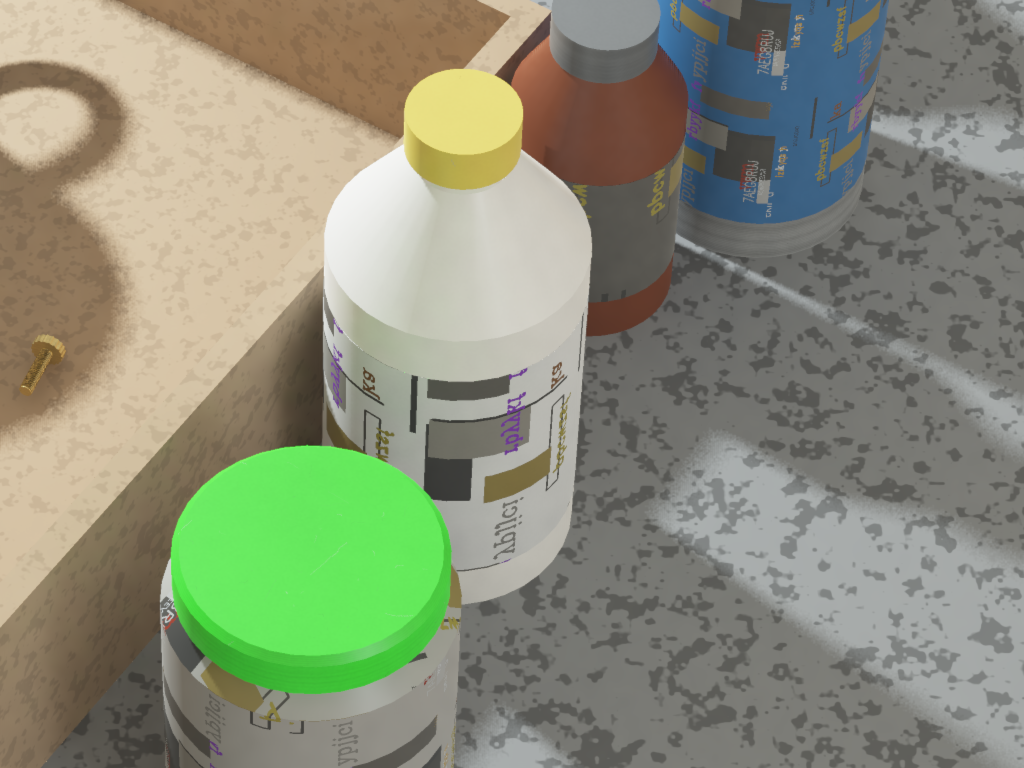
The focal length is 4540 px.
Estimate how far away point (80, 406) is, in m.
1.28
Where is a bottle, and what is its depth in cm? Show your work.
Pixel: (463, 327)
Edge pixels: (323, 327), (584, 345)
Size in pixels = sqrt((584 - 323)^2 + (345 - 327)^2) = 262 px
True size ≈ 6.9 cm
Distance from the camera = focal length * true size / size in pixels = 4540 * 6.9 / 262 = 119.6 cm
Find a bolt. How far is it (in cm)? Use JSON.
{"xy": [44, 356], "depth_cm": 128.6}
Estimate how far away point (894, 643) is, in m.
1.24
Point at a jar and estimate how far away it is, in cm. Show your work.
Pixel: (310, 618)
Edge pixels: (160, 607), (460, 607)
Size in pixels = 460 - 160 = 300 px
True size ≈ 7.5 cm
Distance from the camera = focal length * true size / size in pixels = 4540 * 7.5 / 300 = 113.5 cm
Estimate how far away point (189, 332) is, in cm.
130.2
